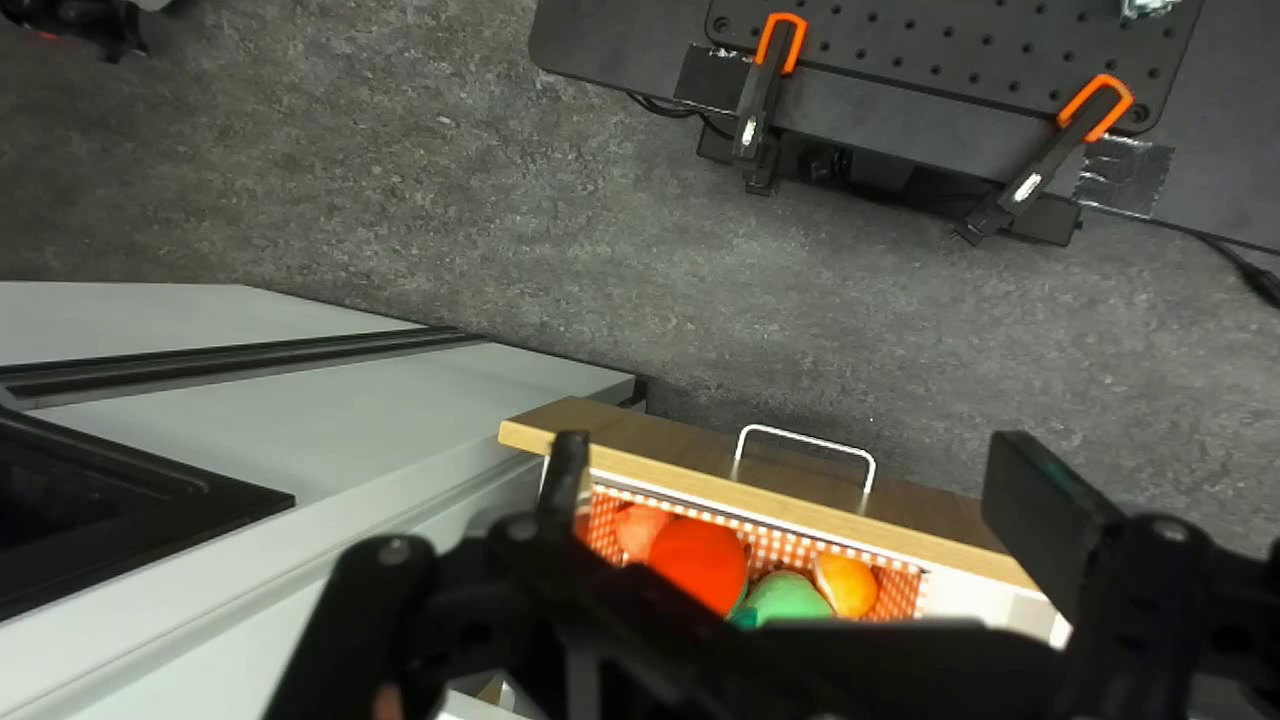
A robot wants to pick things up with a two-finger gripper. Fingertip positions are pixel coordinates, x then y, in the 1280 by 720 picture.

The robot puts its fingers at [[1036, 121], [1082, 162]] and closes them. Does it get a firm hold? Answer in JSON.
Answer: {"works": true}

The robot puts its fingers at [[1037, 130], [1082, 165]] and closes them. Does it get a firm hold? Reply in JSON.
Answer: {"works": true}

